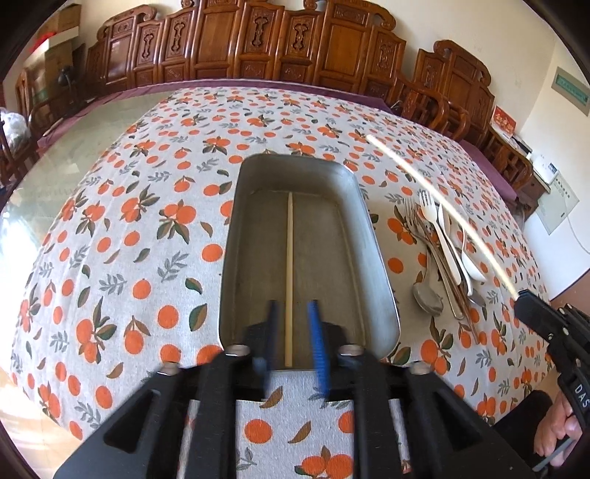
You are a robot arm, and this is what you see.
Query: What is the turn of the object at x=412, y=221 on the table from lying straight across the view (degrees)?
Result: ~83°
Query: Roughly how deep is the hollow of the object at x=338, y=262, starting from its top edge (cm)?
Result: ~4.8 cm
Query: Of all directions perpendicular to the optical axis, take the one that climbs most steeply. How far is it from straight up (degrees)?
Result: ~52°
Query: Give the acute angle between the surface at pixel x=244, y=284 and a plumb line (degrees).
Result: ~85°
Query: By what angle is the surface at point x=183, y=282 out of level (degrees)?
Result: ~0°
